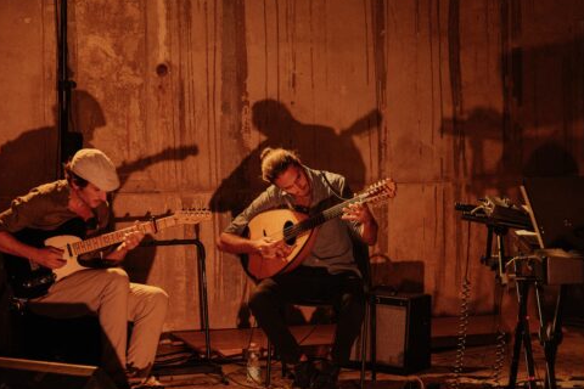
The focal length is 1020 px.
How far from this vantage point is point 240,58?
24.0 feet

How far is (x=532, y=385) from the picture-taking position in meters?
4.98

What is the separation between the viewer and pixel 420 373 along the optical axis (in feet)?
20.3

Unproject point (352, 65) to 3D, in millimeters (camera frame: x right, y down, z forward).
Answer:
(449, -966, 7564)

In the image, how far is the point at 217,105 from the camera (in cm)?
728

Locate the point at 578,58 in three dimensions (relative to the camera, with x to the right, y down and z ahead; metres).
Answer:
(2.30, -1.09, 8.07)

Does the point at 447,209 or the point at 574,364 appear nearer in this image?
the point at 574,364

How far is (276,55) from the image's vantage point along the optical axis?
7390 millimetres

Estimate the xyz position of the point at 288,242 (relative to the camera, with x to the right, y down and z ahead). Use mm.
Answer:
(-18, 288, 6117)

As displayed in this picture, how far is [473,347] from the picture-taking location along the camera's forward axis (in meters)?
6.91

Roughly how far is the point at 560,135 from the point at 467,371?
2.65m

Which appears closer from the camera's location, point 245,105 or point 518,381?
point 518,381

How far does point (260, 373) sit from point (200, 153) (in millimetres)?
1849

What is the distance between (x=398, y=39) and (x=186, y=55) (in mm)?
1626

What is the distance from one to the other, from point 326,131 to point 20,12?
7.56 ft

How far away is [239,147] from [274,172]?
130 cm

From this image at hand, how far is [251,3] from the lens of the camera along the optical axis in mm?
7318

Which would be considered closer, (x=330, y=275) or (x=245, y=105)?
(x=330, y=275)

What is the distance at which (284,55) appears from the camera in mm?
7404

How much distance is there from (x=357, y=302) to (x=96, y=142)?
7.55 ft

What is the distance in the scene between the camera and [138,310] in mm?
5557
